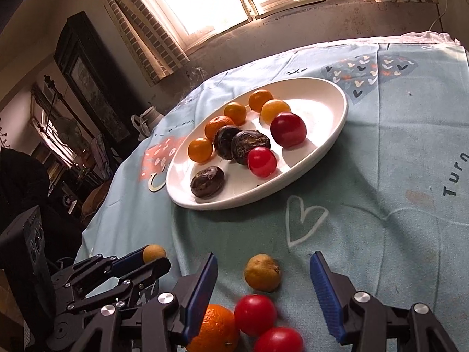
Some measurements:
Find which of the white oval plate at (318, 101) and the red tomato at (278, 349) lies farther from the camera.
Options: the red tomato | the white oval plate
the white oval plate
Find which of the red fruit at (288, 128) and the orange fruit at (217, 339) lies farther from the camera.
Options: the red fruit | the orange fruit
the red fruit
Would the red fruit at (288, 128) go between two walls 6 centimetres apart?
Options: Yes | No
Yes
In three-dimensional space, how far apart are the orange fruit at (217, 339) and the red tomato at (278, 349)?
Options: 4.0 centimetres | 1.1 centimetres | 2.1 centimetres
4.0 centimetres
